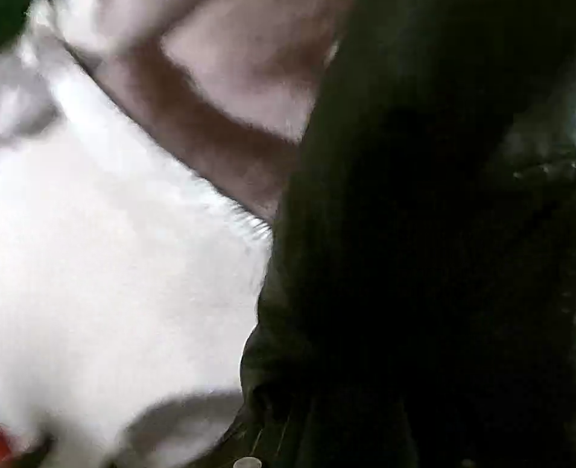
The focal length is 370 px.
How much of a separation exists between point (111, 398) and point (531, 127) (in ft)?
0.667

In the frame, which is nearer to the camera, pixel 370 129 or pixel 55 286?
pixel 370 129

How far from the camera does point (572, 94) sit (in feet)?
0.297

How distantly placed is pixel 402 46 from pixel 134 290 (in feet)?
0.432

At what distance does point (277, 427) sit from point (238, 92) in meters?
0.109

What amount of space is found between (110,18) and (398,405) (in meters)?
0.216

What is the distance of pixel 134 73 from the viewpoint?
145 millimetres

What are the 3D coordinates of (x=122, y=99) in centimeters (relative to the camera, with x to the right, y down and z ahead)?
(-7.4, -6.0, 14.7)

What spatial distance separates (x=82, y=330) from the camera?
6.22 inches

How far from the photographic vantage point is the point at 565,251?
0.332ft

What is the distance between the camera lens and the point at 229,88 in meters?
0.127

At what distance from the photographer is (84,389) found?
0.524ft

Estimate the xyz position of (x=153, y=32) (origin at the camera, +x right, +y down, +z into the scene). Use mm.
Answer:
(-63, -91, 143)

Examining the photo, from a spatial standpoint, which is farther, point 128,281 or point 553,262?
point 128,281

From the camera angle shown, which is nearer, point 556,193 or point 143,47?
point 556,193

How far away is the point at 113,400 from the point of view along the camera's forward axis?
6.01 inches

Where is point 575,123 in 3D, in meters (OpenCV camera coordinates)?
(0.090, -0.041, 0.093)

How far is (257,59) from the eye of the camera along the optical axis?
123 millimetres

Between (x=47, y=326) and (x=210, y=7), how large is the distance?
0.560 ft

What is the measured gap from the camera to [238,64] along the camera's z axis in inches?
4.96

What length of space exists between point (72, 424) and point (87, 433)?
0.014m
